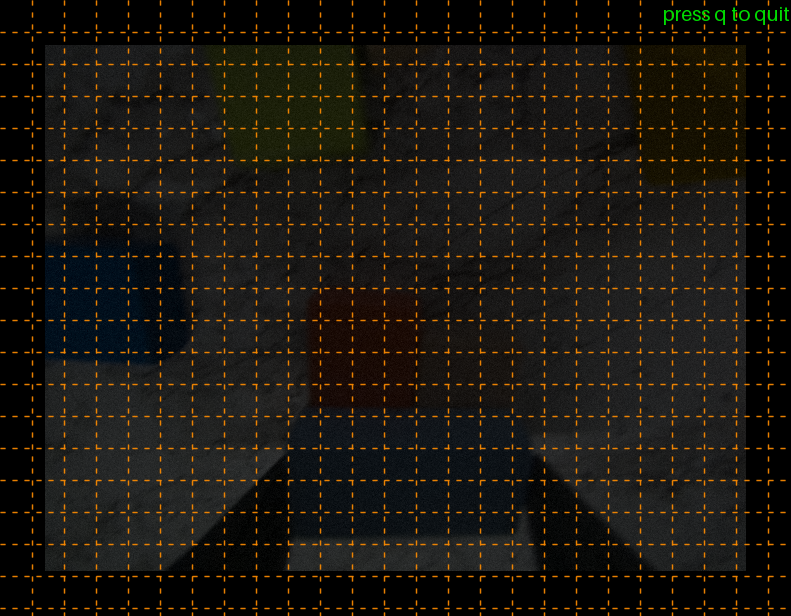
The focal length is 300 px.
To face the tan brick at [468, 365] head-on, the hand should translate 0.016m to the right and 0.036m up.
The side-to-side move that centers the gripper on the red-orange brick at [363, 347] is 0.012m to the left.
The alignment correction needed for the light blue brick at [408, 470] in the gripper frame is 0.000m to the left and 0.021m up.
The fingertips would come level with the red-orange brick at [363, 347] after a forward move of 0.005m.
